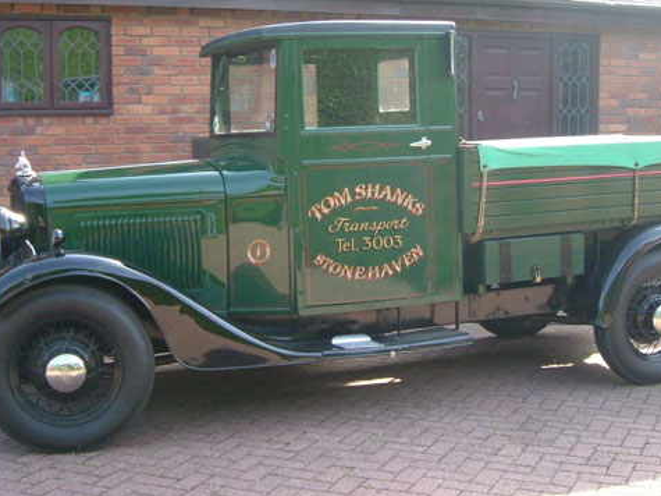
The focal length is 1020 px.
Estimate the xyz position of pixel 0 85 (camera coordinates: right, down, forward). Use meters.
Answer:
(-3.01, -1.48, 9.44)

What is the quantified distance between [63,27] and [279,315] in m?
4.87

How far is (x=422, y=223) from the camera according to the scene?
6.07 metres

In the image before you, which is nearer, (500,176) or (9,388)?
(9,388)

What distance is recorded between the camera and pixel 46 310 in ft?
17.0

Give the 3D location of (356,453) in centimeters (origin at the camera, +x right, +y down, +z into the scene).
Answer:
(14, 105, 521)

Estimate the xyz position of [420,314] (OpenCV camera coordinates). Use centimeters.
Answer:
(56, 41, 628)

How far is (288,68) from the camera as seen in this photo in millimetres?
5848

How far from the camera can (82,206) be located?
5.66 m

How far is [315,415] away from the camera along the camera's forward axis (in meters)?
5.94

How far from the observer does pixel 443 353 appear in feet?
24.9

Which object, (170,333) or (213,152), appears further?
(213,152)

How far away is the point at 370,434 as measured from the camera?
5.55 metres

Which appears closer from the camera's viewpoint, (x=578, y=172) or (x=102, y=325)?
(x=102, y=325)

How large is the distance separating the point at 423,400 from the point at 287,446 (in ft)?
3.93

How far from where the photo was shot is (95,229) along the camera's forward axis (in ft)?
18.6

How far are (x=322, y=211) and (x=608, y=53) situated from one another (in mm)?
7076

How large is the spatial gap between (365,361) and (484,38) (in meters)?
5.15

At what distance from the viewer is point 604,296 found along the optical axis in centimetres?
635

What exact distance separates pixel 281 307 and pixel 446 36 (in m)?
1.89

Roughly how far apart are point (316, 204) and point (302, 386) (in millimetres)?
1399
